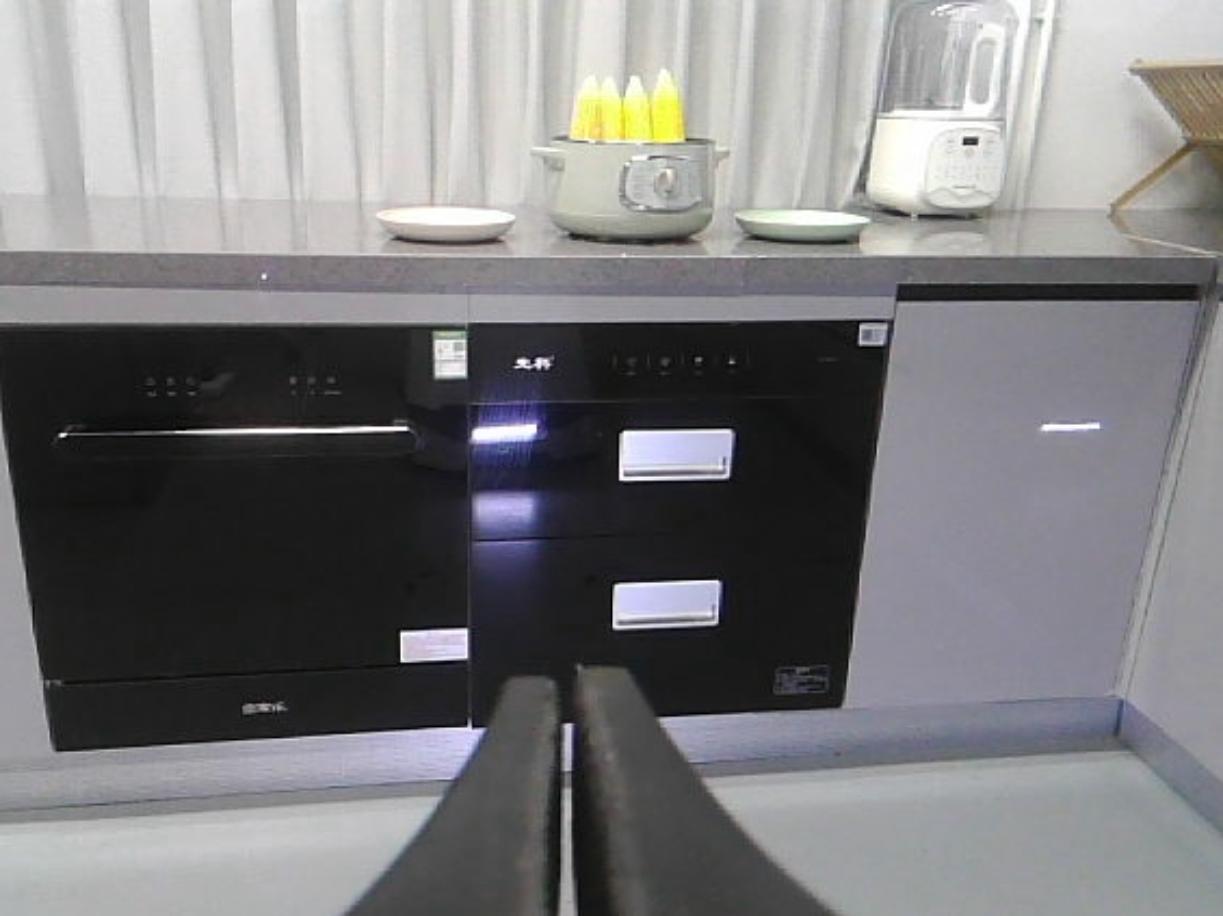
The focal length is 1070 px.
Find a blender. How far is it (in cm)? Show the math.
Pixel: (942, 107)
Edge pixels: (880, 98), (1009, 114)
Apparent span = √((1009 - 880)² + (114 - 98)²) = 130 px
Real span ≈ 23.1 cm
Depth = focal length × real span / apparent span = 1070 × 23.1 / 130 = 190.1 cm
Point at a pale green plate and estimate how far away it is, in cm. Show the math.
Pixel: (804, 224)
Edge pixels: (739, 226), (866, 226)
Apparent span = 866 - 739 = 127 px
Real span ≈ 18.2 cm
Depth = focal length × real span / apparent span = 1070 × 18.2 / 127 = 153.3 cm
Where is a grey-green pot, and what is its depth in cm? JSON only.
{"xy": [626, 195], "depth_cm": 145.7}
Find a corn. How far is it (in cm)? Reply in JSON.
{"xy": [613, 107], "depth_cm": 159.3}
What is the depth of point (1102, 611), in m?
1.707
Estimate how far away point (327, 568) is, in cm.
149.6
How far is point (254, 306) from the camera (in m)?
1.360
